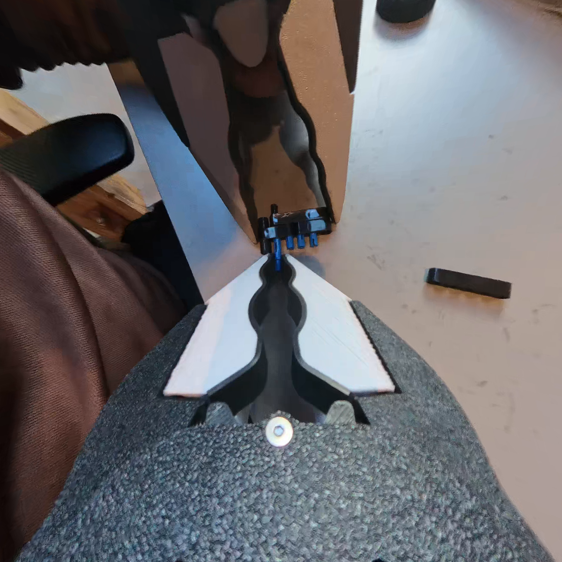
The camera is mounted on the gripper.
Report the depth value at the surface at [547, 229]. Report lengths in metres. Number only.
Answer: 0.132
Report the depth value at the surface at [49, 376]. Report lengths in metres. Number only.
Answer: 0.123
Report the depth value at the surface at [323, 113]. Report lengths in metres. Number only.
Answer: 0.114
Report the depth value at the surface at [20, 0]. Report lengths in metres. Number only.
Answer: 0.168
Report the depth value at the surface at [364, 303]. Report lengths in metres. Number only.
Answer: 0.141
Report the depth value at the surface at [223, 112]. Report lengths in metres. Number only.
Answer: 0.115
